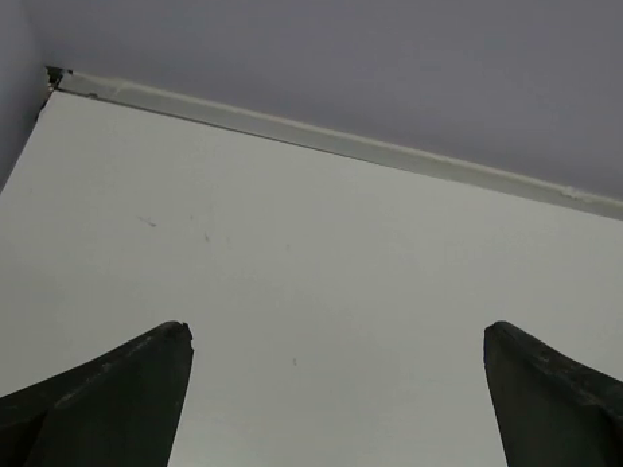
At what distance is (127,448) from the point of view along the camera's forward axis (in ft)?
0.358

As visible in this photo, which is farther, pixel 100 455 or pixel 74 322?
pixel 74 322

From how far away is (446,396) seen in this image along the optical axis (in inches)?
18.09

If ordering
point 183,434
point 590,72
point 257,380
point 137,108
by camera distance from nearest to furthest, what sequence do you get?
point 183,434
point 257,380
point 590,72
point 137,108

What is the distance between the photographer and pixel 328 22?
509 millimetres

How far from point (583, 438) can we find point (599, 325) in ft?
1.722

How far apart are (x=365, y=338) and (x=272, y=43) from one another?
0.303 m

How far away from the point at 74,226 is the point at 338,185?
257 mm

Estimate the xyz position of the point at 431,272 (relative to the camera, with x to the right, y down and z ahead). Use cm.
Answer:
(12.3, 4.0, 52.9)

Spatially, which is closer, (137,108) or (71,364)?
(71,364)

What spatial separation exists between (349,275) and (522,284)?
190mm

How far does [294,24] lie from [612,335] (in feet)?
1.489

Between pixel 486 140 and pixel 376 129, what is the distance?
0.128 meters

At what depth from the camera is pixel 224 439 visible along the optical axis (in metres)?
0.412

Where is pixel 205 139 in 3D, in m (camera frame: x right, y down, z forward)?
(-0.110, -0.098, 0.571)

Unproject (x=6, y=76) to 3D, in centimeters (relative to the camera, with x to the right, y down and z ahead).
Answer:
(-29.0, -14.9, 53.9)

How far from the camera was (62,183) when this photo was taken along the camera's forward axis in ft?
1.686

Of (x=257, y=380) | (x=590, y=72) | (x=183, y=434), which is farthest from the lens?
(x=590, y=72)

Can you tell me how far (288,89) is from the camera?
1.911 feet

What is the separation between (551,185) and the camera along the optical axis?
0.636 m

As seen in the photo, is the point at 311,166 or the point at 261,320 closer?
the point at 261,320

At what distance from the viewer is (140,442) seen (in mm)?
116

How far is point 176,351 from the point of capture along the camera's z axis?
14.0 centimetres
